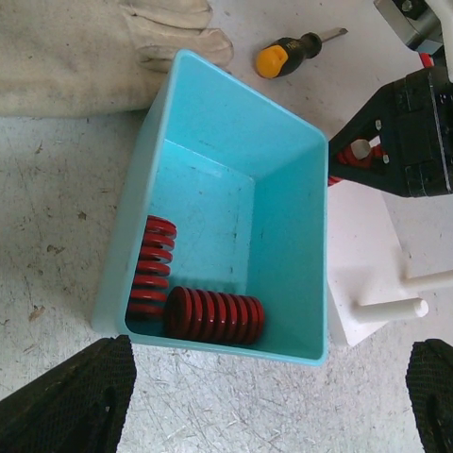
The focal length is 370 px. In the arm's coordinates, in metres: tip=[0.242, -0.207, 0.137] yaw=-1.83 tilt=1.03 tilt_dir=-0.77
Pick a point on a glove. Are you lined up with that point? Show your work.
Glove: at (43, 57)
Spot straight below the gripper: (118, 372)
Offset right in the picture ~ -0.071 m
Offset up in the picture ~ 0.152 m
Picture right, in the arm's axes = (cos(yaw), sin(yaw)) = (cos(-1.83), sin(-1.83)) = (-0.256, -0.967)
Picture up, in the arm's axes = (-sin(yaw), cos(yaw)) = (0.967, -0.256)
Move = offset right * picture right + offset up * picture up = -0.071 * (-0.256, -0.967) + 0.152 * (0.967, -0.256) = (0.165, 0.030) m
Goal = tip + move = (0.242, -0.207) + (0.165, 0.030) = (0.407, -0.177) m
Distance to move = sqrt(0.165**2 + 0.030**2) = 0.168 m
Lined up (within 0.02 m)? 0.168 >= 0.02, so no
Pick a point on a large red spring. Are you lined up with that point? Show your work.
Large red spring: at (150, 282)
Spot straight below the gripper: (118, 372)
Offset right in the picture ~ -0.001 m
Offset up in the picture ~ 0.041 m
Picture right, in the arm's axes = (cos(yaw), sin(yaw)) = (cos(-1.83), sin(-1.83)) = (-0.256, -0.967)
Picture up, in the arm's axes = (-sin(yaw), cos(yaw)) = (0.967, -0.256)
Move = offset right * picture right + offset up * picture up = -0.001 * (-0.256, -0.967) + 0.041 * (0.967, -0.256) = (0.040, -0.010) m
Goal = tip + move = (0.242, -0.207) + (0.040, -0.010) = (0.282, -0.217) m
Distance to move = sqrt(0.040**2 + (-0.010)**2) = 0.041 m
Lined up (within 0.02 m)? 0.041 >= 0.02, so no
